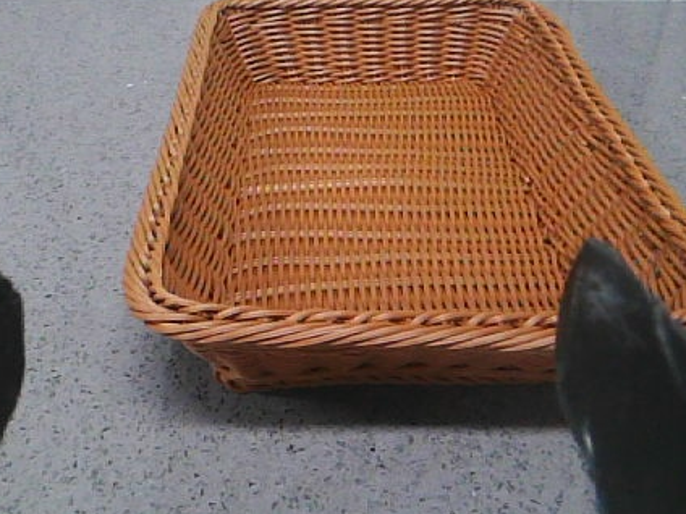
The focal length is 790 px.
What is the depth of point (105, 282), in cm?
41.1
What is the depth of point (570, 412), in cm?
9.9
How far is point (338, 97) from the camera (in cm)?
56.3
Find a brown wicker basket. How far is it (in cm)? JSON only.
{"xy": [416, 178], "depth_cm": 47.5}
